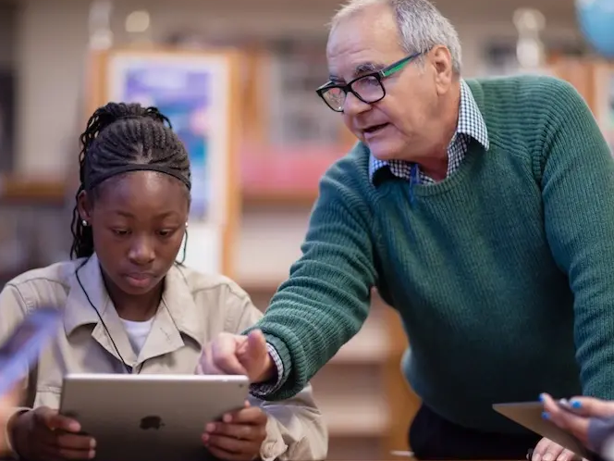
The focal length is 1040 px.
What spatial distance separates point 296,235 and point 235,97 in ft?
2.36

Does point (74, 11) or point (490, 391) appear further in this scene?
point (74, 11)

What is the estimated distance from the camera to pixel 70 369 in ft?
5.81

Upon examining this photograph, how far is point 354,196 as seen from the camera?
6.34ft

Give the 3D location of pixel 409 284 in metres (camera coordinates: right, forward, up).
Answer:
(0.19, 1.89, -0.10)

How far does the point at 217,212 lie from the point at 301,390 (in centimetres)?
256

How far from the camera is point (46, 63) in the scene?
22.4ft

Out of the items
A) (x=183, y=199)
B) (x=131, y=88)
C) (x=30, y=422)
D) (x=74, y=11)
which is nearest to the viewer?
(x=30, y=422)

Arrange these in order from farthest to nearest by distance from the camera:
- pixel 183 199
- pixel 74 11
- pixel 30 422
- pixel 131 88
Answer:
pixel 74 11 → pixel 131 88 → pixel 183 199 → pixel 30 422

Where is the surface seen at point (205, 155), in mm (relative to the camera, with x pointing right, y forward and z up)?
(-423, 4350, 315)

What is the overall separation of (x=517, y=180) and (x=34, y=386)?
2.97 feet

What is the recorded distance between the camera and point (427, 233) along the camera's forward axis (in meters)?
1.89

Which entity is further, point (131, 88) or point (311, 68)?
point (311, 68)

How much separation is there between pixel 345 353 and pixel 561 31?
3550mm

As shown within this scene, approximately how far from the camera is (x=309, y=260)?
1.88 m

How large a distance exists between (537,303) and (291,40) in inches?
212

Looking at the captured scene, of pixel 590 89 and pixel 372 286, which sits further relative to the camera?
pixel 590 89

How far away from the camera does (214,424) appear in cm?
149

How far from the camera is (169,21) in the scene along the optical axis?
6.92m

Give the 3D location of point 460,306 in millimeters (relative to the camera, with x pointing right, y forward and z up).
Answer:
(277, 1867, -137)

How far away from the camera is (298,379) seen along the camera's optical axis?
1.72 m

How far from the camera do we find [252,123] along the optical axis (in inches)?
257

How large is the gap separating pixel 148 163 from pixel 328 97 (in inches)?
14.3
